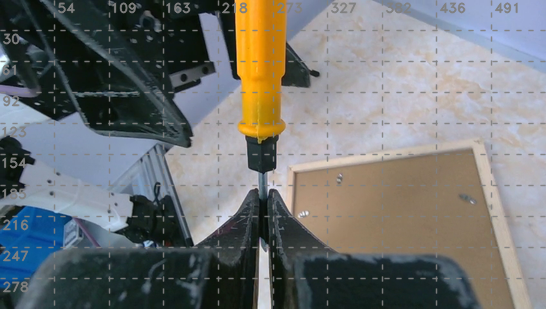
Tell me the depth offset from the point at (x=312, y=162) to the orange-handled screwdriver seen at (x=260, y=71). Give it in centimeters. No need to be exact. -46 cm
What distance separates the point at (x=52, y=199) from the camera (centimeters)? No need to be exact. 44 cm
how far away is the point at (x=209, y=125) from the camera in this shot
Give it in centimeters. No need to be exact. 79 cm
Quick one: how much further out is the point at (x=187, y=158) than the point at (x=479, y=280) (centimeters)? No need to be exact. 41 cm
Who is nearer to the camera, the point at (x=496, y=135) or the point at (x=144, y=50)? the point at (x=144, y=50)
